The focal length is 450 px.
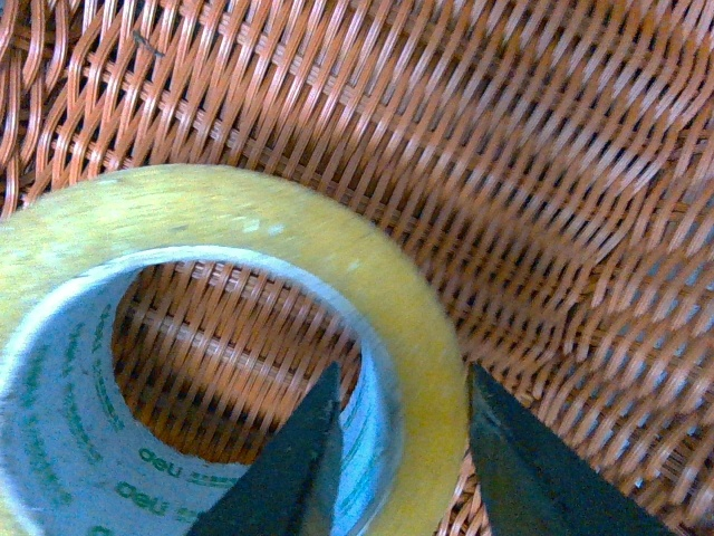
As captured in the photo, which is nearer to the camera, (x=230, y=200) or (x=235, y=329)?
(x=230, y=200)

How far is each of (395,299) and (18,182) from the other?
0.391 ft

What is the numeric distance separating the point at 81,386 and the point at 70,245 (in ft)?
0.187

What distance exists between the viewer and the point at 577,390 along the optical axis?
5.90 inches

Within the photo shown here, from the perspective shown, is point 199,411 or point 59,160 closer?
point 59,160

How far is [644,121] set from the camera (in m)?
0.146

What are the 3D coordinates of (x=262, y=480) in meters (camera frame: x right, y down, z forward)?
(-0.014, 0.032, 0.068)

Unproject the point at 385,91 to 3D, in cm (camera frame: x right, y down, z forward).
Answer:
(0.9, -5.7, 13.8)

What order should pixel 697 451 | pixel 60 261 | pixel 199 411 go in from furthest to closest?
pixel 199 411 > pixel 697 451 > pixel 60 261

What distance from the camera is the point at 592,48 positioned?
141 millimetres

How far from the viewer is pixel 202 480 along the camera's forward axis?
139 mm

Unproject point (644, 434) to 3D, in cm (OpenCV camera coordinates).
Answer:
(8.7, 4.9, 13.4)

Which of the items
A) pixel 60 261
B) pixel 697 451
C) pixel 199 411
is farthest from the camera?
pixel 199 411

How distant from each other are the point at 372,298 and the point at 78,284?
0.056 meters

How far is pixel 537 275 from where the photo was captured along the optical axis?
154 mm

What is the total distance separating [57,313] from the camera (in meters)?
0.086

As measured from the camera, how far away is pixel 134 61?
12.9cm

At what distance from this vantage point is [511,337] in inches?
6.17

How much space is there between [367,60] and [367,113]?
0.015m

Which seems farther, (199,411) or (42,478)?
(199,411)

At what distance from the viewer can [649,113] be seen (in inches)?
5.72

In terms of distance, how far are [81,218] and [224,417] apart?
0.308ft

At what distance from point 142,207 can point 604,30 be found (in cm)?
14.6
